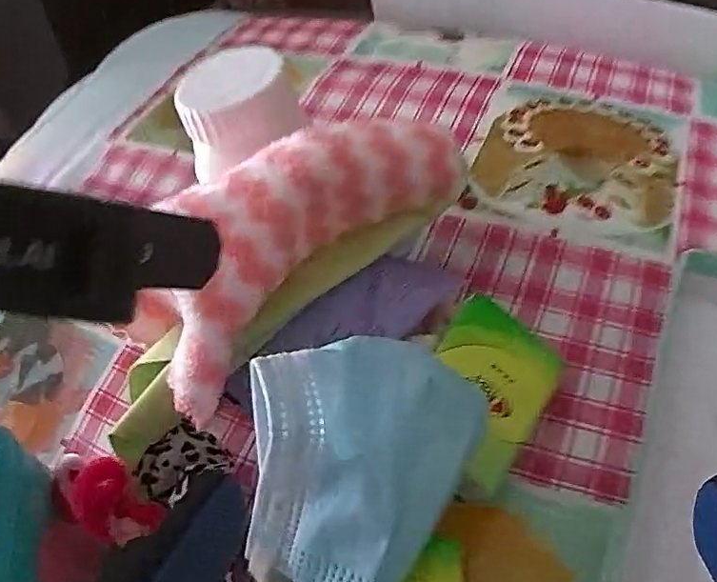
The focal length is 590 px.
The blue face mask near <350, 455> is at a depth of 150mm.
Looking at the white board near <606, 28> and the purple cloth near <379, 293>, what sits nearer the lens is the purple cloth.
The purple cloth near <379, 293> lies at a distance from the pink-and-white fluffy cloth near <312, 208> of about 48mm.
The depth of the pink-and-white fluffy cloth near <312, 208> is 202mm.
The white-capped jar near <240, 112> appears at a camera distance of 223mm.
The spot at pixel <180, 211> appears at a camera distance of 200mm.
